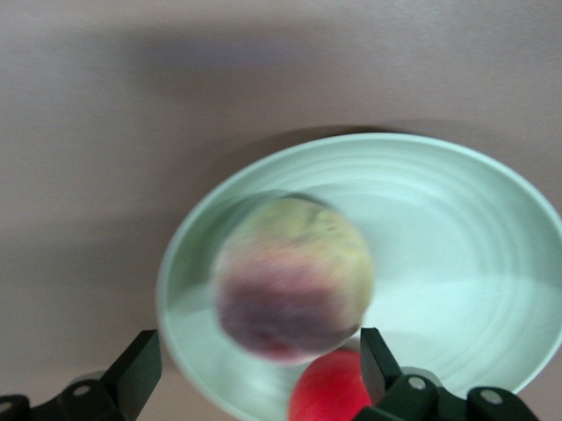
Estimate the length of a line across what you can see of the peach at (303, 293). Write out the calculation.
True span ≈ 7.1 cm
Opposite edges: (236, 226), (348, 338)
Apparent span = √((348 - 236)² + (338 - 226)²) = 158 px
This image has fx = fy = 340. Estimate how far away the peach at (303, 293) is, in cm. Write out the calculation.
Depth = focal length × true span / apparent span = 340 × 7.1 / 158 = 15.3 cm
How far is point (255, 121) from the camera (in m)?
0.167
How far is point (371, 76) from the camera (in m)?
0.155
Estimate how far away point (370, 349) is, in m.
0.131
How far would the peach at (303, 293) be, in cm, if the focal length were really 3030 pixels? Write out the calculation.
Depth = focal length × true span / apparent span = 3030 × 7.1 / 158 = 136.2 cm
